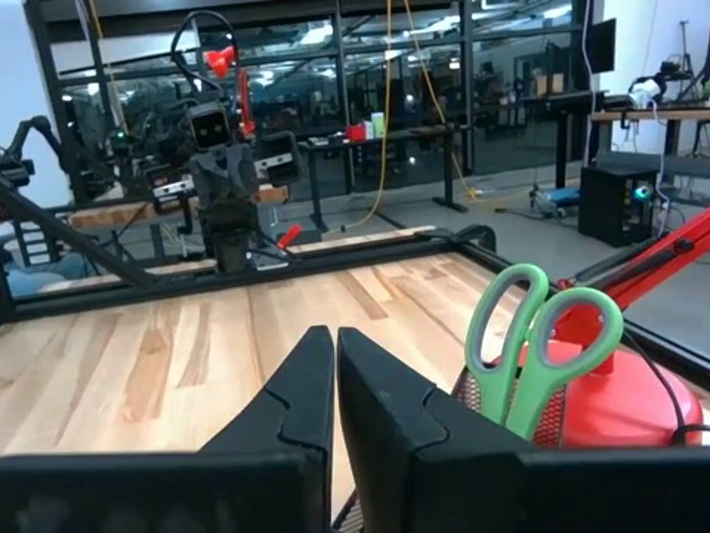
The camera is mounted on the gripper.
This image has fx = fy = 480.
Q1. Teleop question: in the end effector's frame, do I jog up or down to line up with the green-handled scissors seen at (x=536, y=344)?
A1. down

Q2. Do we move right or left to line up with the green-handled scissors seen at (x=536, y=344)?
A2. right

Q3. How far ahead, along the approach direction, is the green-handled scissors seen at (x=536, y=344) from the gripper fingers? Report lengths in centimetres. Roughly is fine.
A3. 13 centimeters

